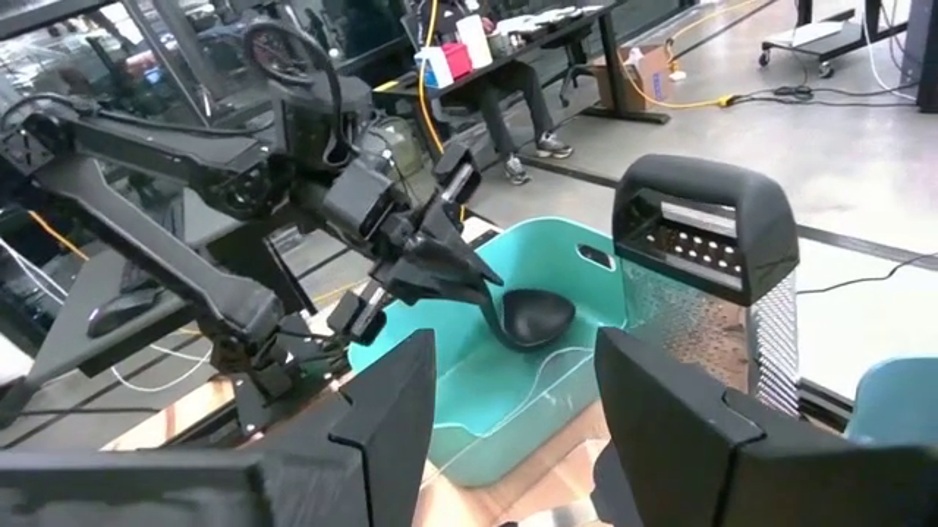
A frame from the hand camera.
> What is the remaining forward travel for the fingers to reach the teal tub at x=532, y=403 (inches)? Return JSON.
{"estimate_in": 9.5}
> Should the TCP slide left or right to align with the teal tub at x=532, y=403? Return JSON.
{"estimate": "right"}
